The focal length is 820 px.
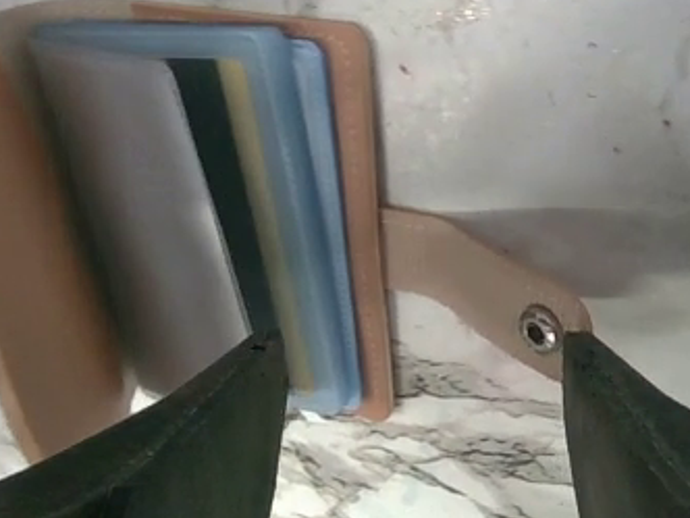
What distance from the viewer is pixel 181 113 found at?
0.594ft

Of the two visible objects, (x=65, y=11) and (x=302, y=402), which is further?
(x=302, y=402)

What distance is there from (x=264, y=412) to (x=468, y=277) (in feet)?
0.210

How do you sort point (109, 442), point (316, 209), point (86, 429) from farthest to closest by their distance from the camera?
point (86, 429) > point (316, 209) > point (109, 442)

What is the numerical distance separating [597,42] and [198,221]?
101 mm

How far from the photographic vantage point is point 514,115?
0.514 feet

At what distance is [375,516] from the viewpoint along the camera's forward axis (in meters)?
0.248

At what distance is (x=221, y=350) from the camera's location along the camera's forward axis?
21.6 cm

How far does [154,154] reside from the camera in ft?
0.622

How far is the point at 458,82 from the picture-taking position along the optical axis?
15.9 cm

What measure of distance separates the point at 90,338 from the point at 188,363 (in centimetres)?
2.6

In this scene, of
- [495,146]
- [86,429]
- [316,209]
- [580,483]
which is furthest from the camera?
[86,429]

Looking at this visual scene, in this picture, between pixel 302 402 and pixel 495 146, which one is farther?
pixel 302 402

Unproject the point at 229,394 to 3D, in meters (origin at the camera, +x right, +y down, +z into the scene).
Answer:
(-0.016, 0.019, 0.116)

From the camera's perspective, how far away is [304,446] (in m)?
0.246

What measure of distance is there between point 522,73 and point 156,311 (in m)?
0.115

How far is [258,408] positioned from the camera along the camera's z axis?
131 millimetres

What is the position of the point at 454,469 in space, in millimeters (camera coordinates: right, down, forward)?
(30, 57, 219)

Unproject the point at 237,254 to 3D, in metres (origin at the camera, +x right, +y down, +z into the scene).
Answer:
(-0.025, -0.001, 0.198)

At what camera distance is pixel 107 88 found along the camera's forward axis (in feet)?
0.604

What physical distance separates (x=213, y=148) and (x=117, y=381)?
3.04 inches

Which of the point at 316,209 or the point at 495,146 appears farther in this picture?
the point at 316,209

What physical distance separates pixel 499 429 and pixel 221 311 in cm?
7.6
